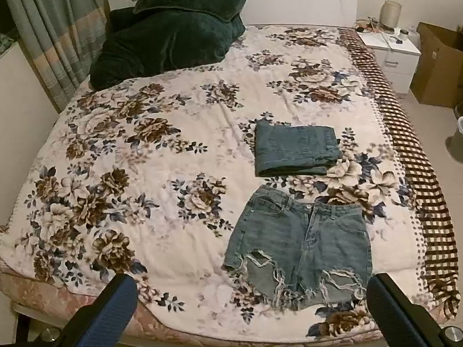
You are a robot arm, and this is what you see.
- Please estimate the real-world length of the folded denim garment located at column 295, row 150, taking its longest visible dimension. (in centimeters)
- Roughly 31.0cm.
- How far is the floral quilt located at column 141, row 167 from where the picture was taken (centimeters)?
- It's roughly 99.5cm from the lens.
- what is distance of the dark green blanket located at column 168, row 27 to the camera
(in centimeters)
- Estimated at 130.2cm.
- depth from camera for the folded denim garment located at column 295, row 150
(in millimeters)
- Roughly 931mm.
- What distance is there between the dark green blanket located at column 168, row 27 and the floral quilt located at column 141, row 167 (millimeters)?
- Around 886mm, point to point.
